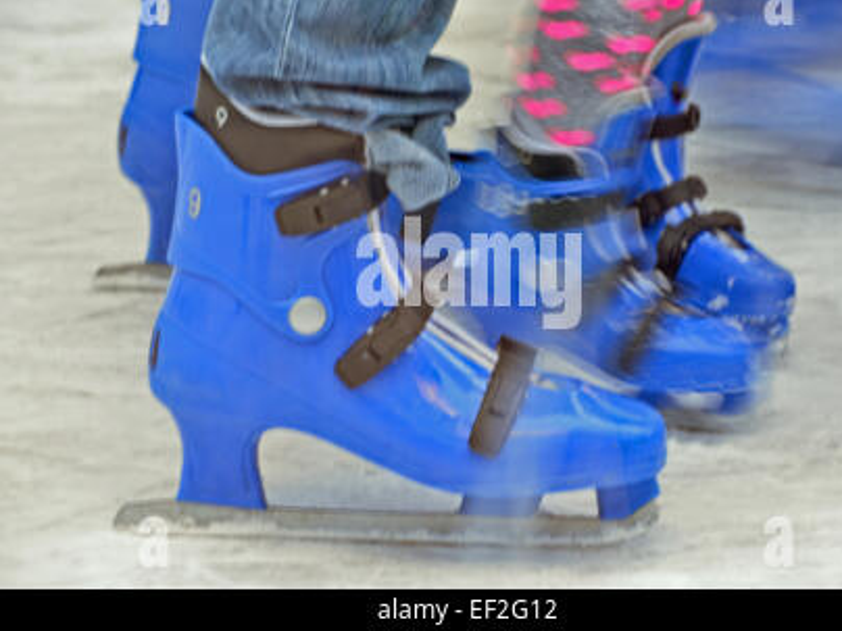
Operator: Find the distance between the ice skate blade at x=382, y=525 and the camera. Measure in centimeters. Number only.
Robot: 135
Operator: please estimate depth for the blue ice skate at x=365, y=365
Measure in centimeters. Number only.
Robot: 133
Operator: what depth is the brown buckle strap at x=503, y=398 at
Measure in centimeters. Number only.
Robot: 134
